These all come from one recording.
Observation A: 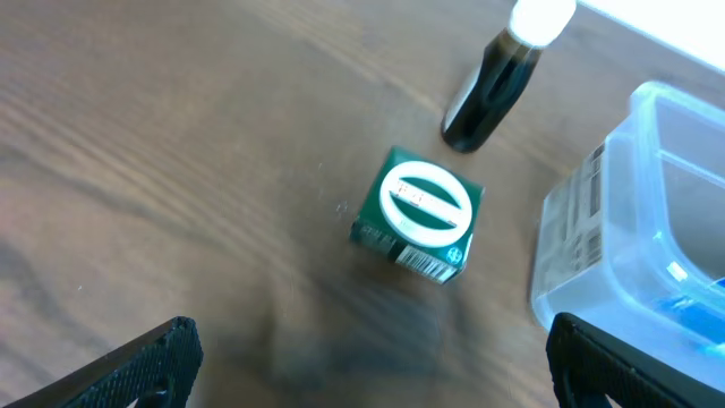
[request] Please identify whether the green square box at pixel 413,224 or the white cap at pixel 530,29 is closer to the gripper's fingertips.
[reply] The green square box.
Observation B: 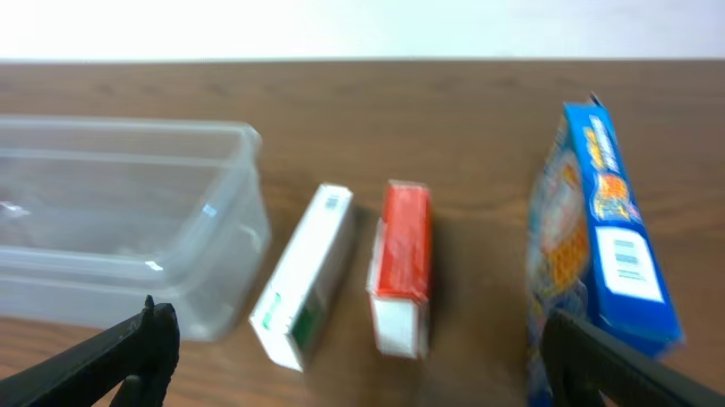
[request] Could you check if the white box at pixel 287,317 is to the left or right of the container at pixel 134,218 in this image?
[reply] Right.
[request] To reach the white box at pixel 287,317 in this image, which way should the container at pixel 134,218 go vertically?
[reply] Down.
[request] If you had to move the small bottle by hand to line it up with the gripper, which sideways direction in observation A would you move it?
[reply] Left.
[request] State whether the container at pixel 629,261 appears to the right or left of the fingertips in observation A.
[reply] Right.
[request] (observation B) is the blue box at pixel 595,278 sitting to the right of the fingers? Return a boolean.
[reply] True
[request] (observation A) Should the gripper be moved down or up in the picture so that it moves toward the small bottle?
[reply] Up.
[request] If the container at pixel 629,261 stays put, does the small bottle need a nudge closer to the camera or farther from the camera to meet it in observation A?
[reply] Closer.
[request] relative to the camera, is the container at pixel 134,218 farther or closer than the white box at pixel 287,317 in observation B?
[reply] Farther.
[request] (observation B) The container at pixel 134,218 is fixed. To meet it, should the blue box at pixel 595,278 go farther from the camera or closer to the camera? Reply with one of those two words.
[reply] Farther.
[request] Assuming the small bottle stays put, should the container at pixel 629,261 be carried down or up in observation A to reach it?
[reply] Up.
